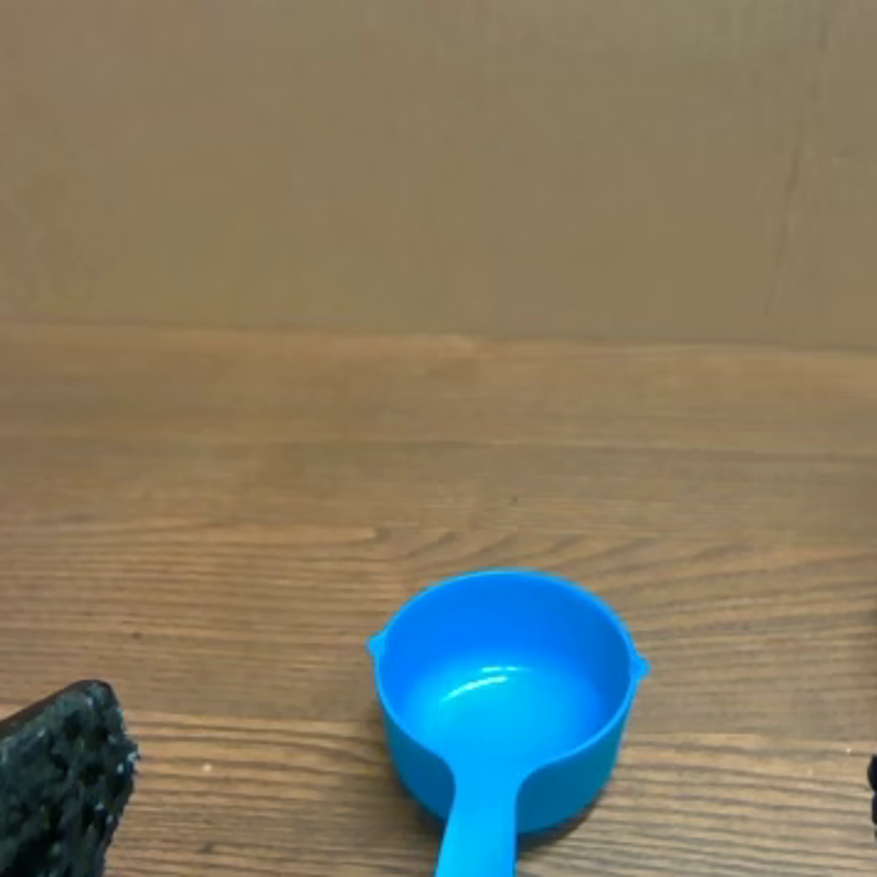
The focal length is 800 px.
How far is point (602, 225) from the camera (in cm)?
57.5
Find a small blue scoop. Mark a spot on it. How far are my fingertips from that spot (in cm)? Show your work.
Where the fingertips would meet: at (512, 727), depth ≈ 9.5 cm
Small blue scoop: at (508, 663), depth ≈ 30.6 cm
Ahead = object depth - fingertip depth = 30.6 - 9.5 = 21.1 cm
Right of the fingertips ≈ -0.4 cm
Down from the fingertips ≈ 5.0 cm
Straight-line distance = √(ahead² + right² + down²) = √(21.1² + (-0.4)² + 5.0²) = 21.7 cm
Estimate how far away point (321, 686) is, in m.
0.313
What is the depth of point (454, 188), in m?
0.566
